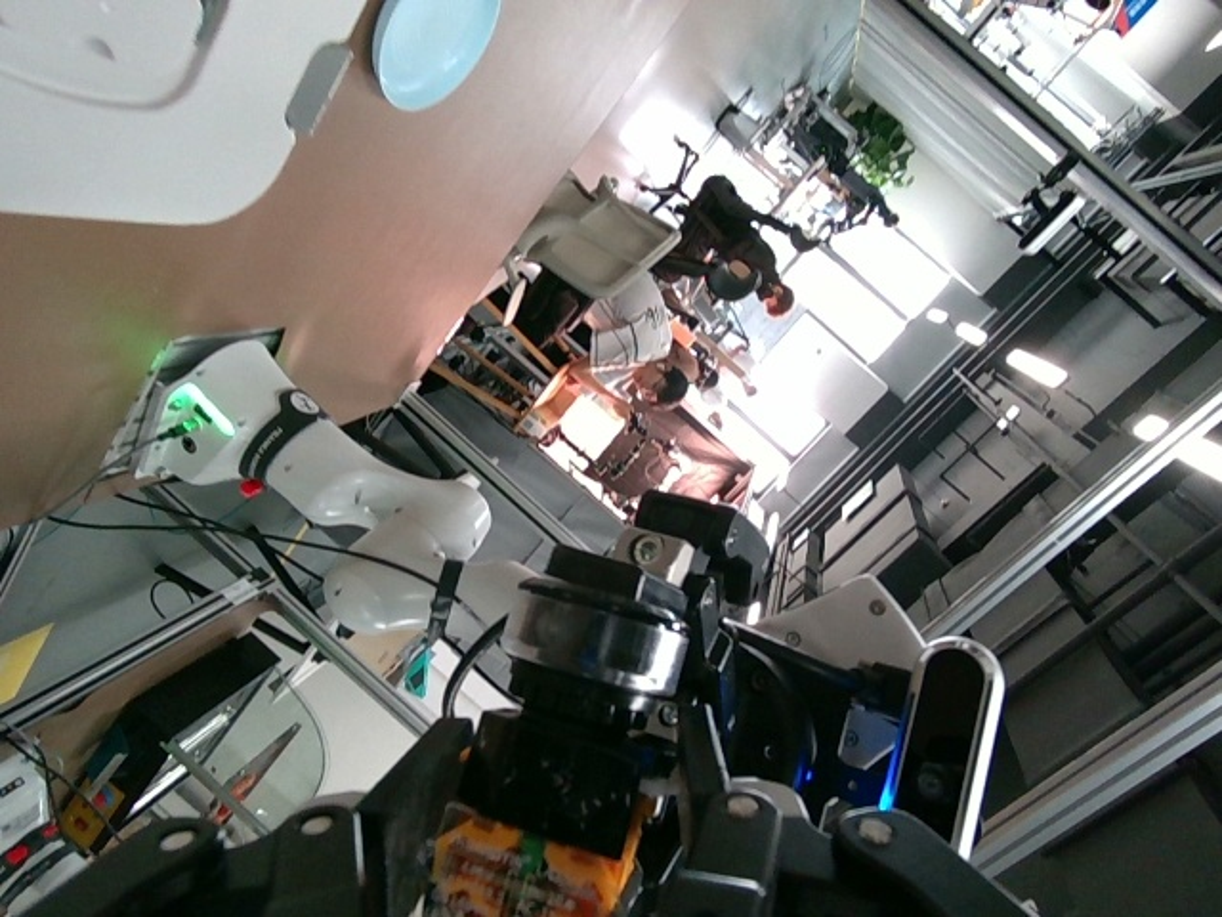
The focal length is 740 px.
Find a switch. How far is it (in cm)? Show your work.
Pixel: (537, 866)
Opposite edges: (434, 860), (629, 879)
Size in the image = sqrt((629 - 434)^2 + (879 - 860)^2) = 196 px
Real size: about 3.5 cm
Distance = focal length * real size / size in the image = 740 * 3.5 / 196 = 13.2 cm
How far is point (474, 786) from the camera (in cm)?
14.1
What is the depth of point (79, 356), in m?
0.726
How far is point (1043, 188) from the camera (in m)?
1.295
